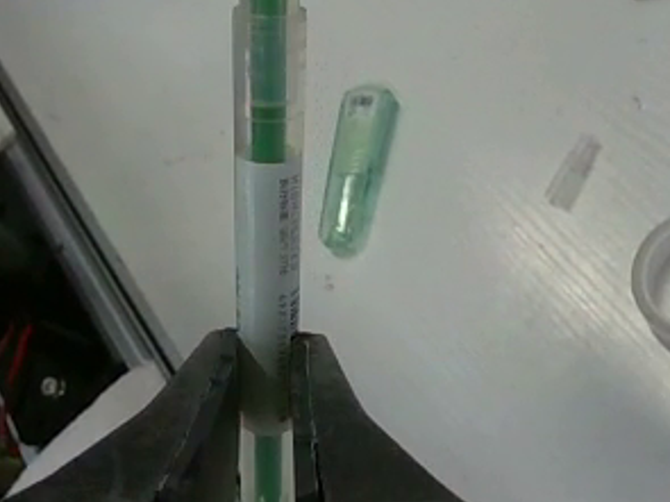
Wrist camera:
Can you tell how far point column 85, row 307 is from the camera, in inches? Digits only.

19.0

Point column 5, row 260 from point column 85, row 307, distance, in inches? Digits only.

1.9

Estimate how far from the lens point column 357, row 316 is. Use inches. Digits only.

16.3

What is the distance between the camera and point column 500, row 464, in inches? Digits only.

14.2

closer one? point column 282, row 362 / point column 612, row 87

point column 282, row 362

